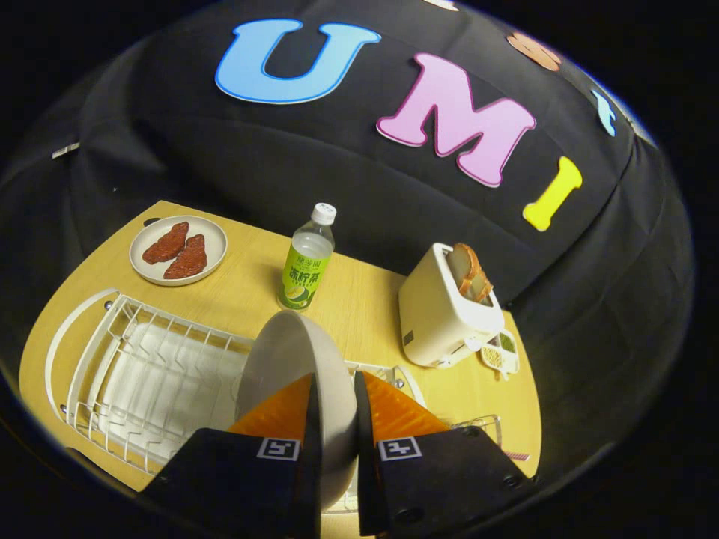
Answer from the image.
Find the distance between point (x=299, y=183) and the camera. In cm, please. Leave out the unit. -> 51.4
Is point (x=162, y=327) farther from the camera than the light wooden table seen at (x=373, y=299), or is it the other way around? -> light wooden table seen at (x=373, y=299)
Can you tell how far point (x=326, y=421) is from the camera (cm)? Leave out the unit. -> 8.1
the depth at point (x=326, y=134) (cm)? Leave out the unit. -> 43.7
